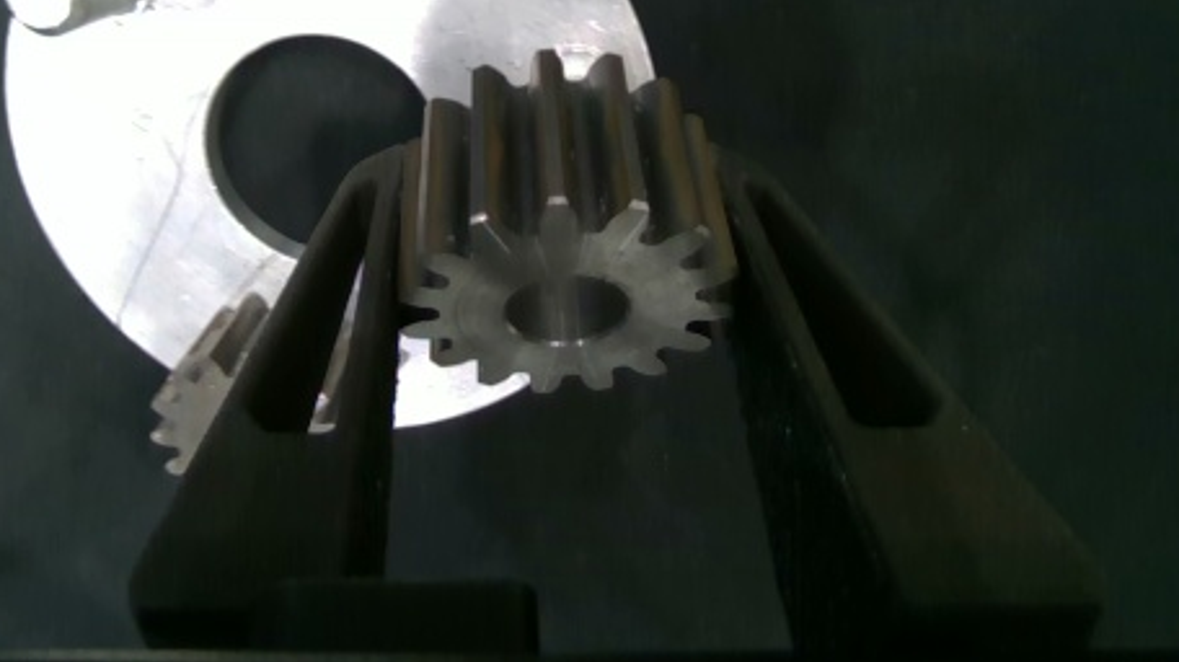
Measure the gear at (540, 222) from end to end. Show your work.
Real span: about 3.7 cm
Edge pixels: (404, 222), (725, 222)
Apparent span = 725 - 404 = 321 px
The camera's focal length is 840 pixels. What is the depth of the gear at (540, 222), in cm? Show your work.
Depth = focal length * real span / apparent span = 840 * 3.7 / 321 = 9.7 cm
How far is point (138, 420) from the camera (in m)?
0.22
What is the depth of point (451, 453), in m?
0.21
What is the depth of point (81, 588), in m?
0.24
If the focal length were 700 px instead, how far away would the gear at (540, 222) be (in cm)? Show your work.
Depth = focal length * real span / apparent span = 700 * 3.7 / 321 = 8.1 cm
